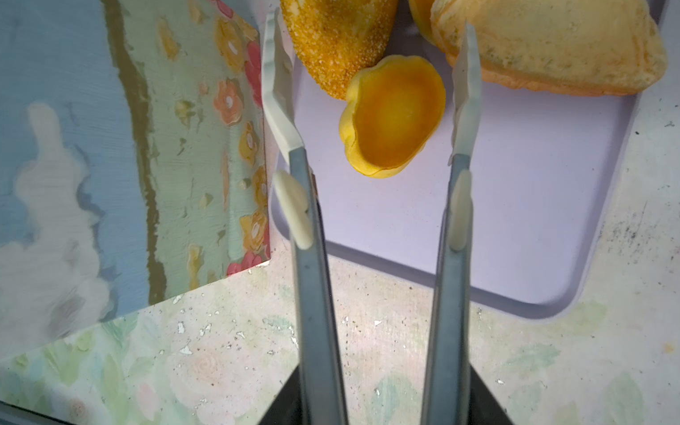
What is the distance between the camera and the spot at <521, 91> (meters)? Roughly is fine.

Approximately 0.22 meters.

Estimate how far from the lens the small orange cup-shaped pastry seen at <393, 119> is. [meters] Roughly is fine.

Maybe 0.21 meters.

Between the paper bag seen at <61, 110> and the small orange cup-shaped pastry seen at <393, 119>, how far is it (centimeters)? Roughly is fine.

Somewhere around 17 centimeters.

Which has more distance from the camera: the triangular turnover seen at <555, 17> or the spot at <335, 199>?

The spot at <335, 199> is more distant.

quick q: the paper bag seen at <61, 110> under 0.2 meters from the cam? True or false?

True

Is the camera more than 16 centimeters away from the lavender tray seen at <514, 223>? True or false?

True

